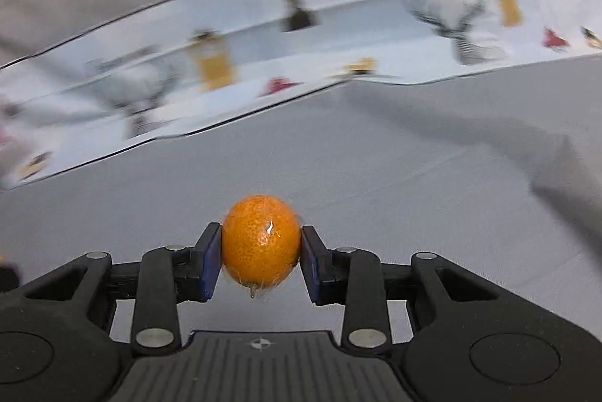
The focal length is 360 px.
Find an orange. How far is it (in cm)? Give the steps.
Position in the image: (261, 228)
Edge pixels: (237, 202), (283, 279)
Span in pixels = sqrt((283 - 237)^2 + (279 - 202)^2) = 90 px
True span: about 3.3 cm
Depth = focal length * true span / span in pixels = 360 * 3.3 / 90 = 13.2 cm
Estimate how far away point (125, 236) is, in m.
0.418
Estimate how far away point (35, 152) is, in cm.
62.2
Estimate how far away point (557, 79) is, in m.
0.475
